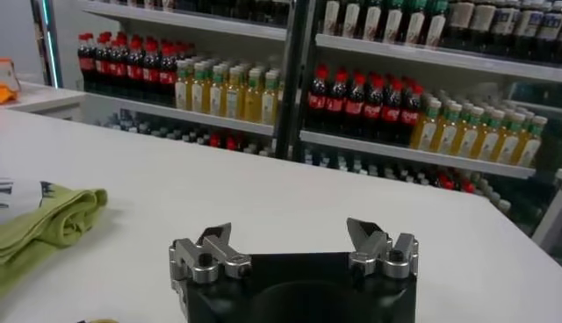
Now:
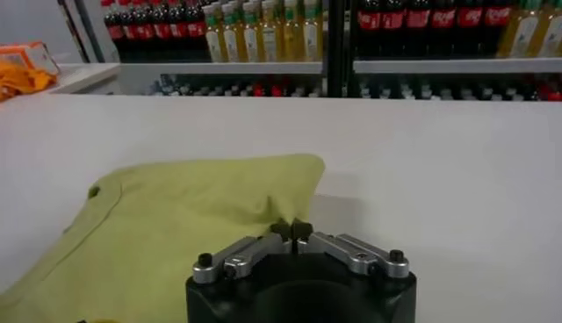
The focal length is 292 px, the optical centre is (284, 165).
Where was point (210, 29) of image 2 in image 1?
[180, 80]
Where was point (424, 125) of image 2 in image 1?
[340, 189]
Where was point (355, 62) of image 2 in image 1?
[301, 131]
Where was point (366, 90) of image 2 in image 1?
[309, 156]
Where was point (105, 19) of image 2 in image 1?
[79, 50]
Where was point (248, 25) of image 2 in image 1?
[215, 84]
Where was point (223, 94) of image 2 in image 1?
[181, 138]
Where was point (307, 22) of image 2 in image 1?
[266, 92]
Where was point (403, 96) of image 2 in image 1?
[339, 166]
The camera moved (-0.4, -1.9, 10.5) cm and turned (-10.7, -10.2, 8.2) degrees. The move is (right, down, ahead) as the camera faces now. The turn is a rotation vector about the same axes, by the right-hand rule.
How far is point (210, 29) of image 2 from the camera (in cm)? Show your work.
Match in image 1: (180, 80)
Lens distortion: small
Corrected for the turn = (180, 80) rotated by (10.7, 10.2, -8.2) degrees = (216, 36)
Parallax in y = 36 - 29 = 7 px, too small to triangulate
Depth by eye: about 105.3 cm
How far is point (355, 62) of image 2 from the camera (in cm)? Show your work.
Match in image 1: (301, 131)
Lens distortion: small
Corrected for the turn = (301, 131) rotated by (10.7, 10.2, -8.2) degrees = (347, 66)
Parallax in x = 347 - 355 = -8 px, too small to triangulate
Depth by eye: about 94.8 cm
